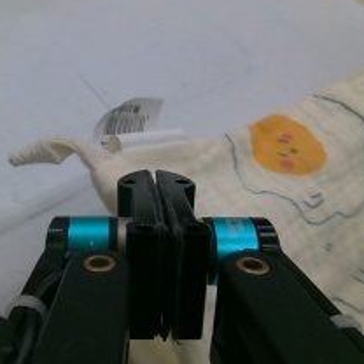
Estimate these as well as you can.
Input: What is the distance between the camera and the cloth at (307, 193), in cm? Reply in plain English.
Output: Along the camera's viewing axis, the cloth at (307, 193) is 17.3 cm out.
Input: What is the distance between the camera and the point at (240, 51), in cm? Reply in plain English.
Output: Along the camera's viewing axis, the point at (240, 51) is 30.5 cm out.
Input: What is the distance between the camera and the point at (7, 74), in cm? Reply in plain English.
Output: Along the camera's viewing axis, the point at (7, 74) is 21.4 cm out.
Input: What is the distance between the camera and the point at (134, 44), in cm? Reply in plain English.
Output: Along the camera's viewing axis, the point at (134, 44) is 27.0 cm out.
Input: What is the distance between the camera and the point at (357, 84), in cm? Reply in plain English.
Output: Along the camera's viewing axis, the point at (357, 84) is 21.5 cm out.
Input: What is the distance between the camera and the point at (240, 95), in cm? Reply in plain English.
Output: Along the camera's viewing axis, the point at (240, 95) is 26.8 cm out.
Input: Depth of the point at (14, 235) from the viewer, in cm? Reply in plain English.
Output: By my estimate, the point at (14, 235) is 15.6 cm from the camera.
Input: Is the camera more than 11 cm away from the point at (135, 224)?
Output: no
